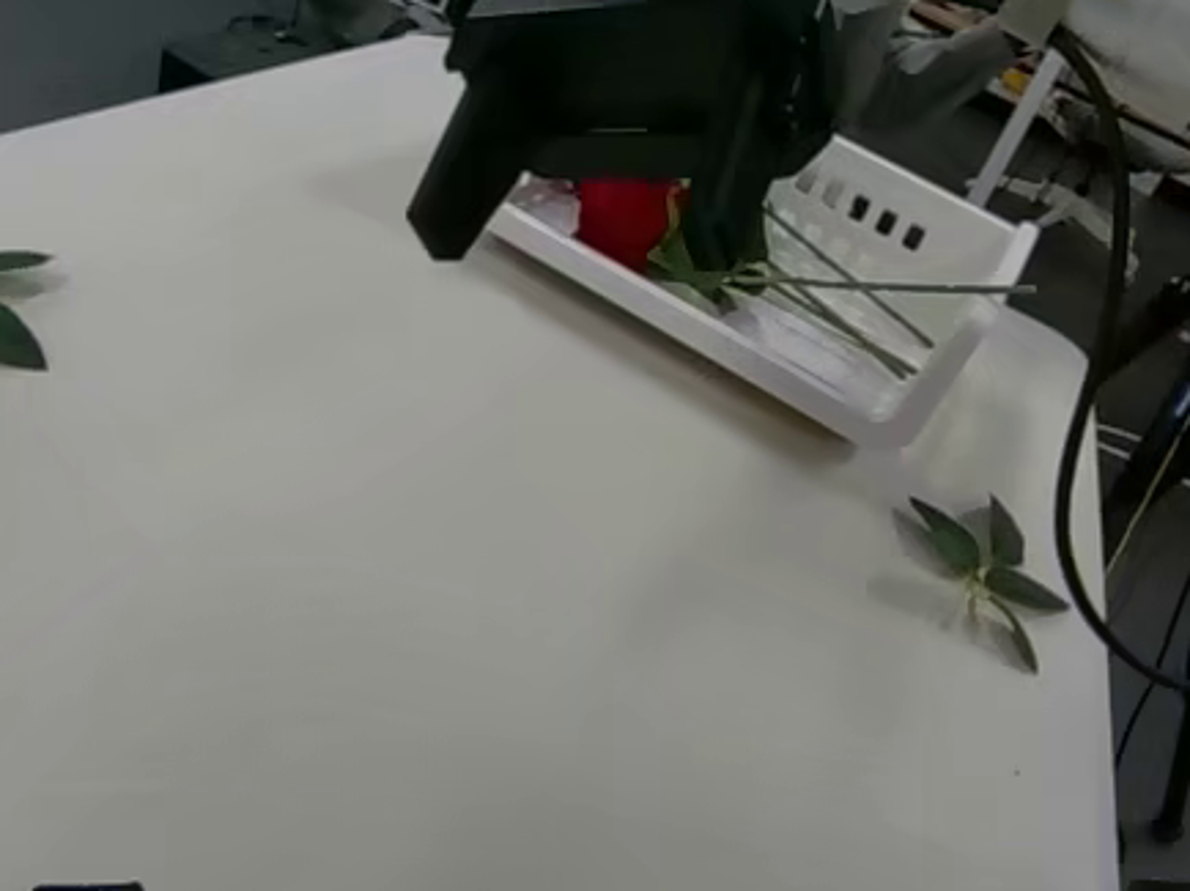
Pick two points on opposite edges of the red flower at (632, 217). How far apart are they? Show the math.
Real size ≈ 6.6 cm
Opposite edges: (576, 194), (664, 231)
Size in pixels = √((664 − 576)² + (231 − 194)²) = 95 px
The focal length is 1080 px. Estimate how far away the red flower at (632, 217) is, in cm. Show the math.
Distance = focal length × real size / size in pixels = 1080 × 6.6 / 95 = 75.0 cm
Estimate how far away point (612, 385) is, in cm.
66.3
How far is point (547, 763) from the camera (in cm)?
41.9
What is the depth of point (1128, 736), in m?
1.857
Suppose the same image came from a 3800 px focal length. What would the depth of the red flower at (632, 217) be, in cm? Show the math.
Distance = focal length × real size / size in pixels = 3800 × 6.6 / 95 = 264.0 cm
